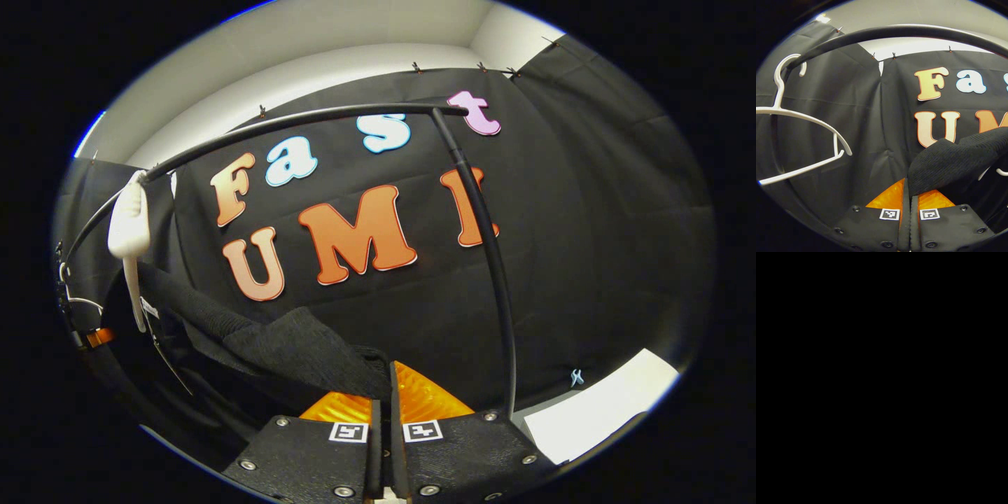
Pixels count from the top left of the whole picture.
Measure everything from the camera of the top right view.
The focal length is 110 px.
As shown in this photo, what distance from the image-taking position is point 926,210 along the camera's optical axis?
60mm

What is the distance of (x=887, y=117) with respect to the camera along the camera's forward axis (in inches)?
40.47

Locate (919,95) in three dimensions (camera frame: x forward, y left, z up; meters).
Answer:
(0.897, -0.315, 0.302)

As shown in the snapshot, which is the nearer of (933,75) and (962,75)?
(962,75)

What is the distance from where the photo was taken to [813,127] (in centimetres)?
48.1

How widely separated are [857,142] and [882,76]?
32.47 inches

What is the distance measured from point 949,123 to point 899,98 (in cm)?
53.3

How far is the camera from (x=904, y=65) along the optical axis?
102.0 cm

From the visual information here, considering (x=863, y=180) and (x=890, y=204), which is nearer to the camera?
(x=890, y=204)

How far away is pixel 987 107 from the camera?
0.54 m

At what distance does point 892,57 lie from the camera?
1.09 m

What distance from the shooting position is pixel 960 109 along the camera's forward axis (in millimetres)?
682

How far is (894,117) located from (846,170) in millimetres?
660

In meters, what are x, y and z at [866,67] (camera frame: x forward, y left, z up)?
(0.896, 0.176, 0.595)

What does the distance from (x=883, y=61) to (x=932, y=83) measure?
0.69 metres

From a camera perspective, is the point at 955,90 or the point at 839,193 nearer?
the point at 839,193

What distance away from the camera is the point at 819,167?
46.0 cm

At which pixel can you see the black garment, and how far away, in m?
[962,158], 0.097 m
